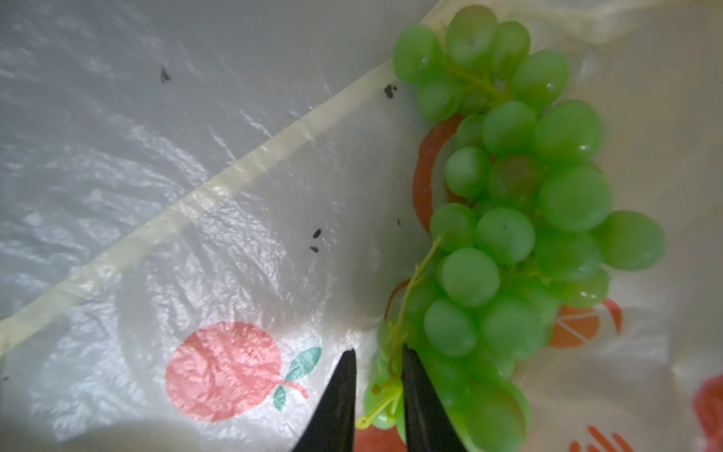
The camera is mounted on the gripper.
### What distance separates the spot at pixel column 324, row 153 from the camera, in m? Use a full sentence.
The estimated depth of the spot at pixel column 324, row 153 from the camera is 0.113 m.

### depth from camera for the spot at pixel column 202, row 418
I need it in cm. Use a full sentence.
From the viewpoint of this photo, the spot at pixel column 202, row 418 is 11.6 cm away.

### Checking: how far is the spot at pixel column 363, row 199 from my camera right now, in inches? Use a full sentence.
In camera coordinates, the spot at pixel column 363, row 199 has a depth of 4.7 in.

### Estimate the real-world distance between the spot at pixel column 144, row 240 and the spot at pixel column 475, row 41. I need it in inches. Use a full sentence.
distance from the spot at pixel column 144, row 240 to the spot at pixel column 475, row 41 is roughly 5.9 in

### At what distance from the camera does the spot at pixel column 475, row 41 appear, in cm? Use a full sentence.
The z-distance from the camera to the spot at pixel column 475, row 41 is 9.6 cm.

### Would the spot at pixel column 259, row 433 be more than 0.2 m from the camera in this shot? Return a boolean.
False

